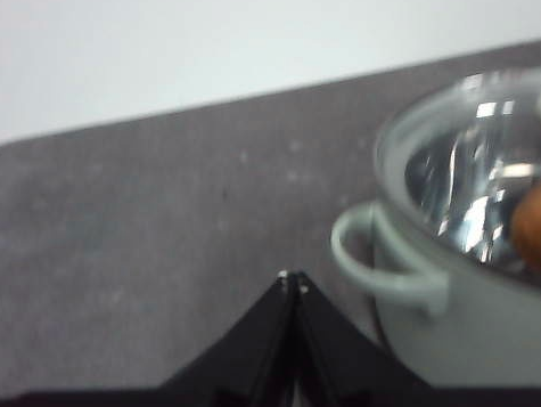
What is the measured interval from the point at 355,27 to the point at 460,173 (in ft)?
1.611

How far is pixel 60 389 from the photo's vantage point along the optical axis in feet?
1.248

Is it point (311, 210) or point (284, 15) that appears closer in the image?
point (311, 210)

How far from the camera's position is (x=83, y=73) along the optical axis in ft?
2.483

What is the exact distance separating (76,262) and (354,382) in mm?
470

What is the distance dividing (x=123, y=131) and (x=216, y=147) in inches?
6.77

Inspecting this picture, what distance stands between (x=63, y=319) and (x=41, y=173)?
11.64 inches

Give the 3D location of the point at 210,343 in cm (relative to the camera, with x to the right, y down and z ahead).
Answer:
(-4.5, 10.4, 39.2)

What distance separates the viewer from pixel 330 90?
76.2cm

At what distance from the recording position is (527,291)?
0.204 m

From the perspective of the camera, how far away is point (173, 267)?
475mm

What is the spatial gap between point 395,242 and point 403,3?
608mm

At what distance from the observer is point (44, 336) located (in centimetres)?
42.7

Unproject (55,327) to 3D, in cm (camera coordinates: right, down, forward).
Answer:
(-17.4, 10.1, 43.4)

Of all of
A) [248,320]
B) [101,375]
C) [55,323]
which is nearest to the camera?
[248,320]

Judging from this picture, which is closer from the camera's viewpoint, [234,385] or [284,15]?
[234,385]

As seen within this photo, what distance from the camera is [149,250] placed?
1.650ft

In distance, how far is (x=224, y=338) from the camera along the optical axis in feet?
0.316

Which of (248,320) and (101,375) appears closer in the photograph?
(248,320)

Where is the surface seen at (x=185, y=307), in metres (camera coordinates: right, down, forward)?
(-0.070, 0.085, 0.430)

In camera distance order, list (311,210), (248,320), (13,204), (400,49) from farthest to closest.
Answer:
(400,49), (13,204), (311,210), (248,320)

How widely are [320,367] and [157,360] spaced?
0.327m

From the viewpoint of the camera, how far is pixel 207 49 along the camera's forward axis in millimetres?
764
